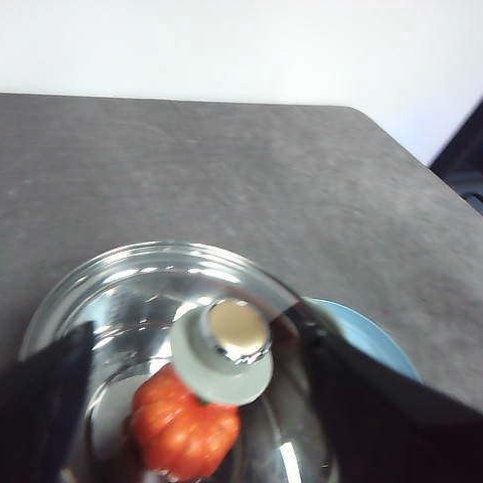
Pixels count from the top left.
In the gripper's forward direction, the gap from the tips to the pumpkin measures 130 mm.
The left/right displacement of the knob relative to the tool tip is 14 mm to the right.
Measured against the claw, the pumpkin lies left.
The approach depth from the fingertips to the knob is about 105 mm.
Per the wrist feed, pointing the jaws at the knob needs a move down.
